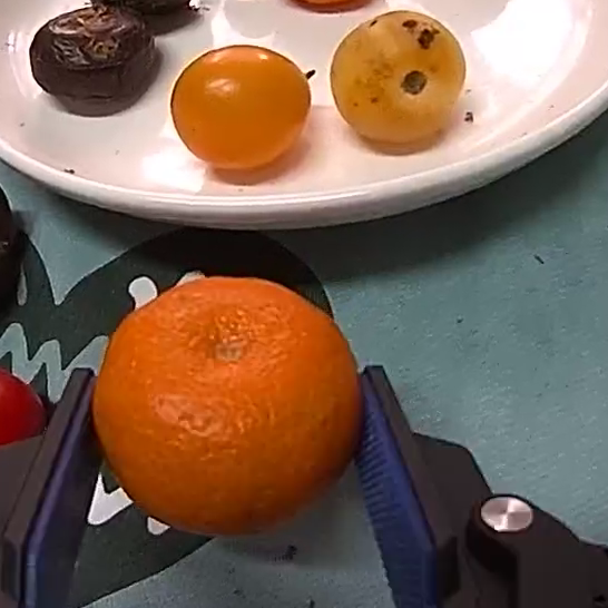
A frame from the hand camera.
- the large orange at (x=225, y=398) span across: 4.3 cm
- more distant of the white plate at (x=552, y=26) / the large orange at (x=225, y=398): the white plate
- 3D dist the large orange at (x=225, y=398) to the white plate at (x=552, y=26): 18.9 cm
